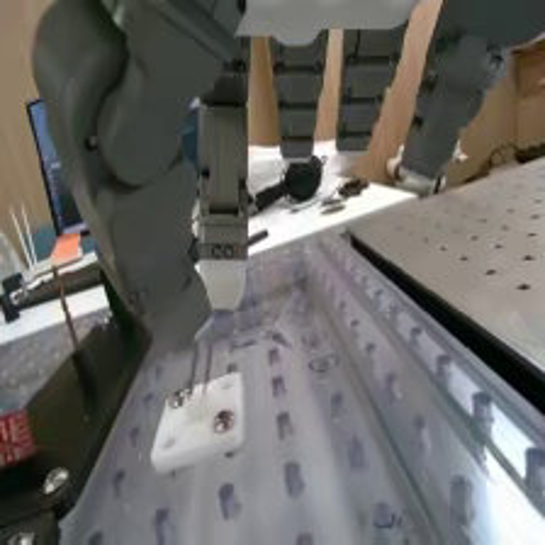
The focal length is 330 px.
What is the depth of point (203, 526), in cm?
11.5
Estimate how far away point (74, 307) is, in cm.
70.4
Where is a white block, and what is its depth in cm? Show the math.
Pixel: (203, 424)
Opposite edges: (153, 438), (241, 408)
Size in the image = √((241 − 153)² + (438 − 408)²) = 93 px
Actual size ≈ 4.1 cm
Depth = focal length × actual size ÷ size in the image = 330 × 4.1 ÷ 93 = 14.5 cm
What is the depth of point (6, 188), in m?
2.534
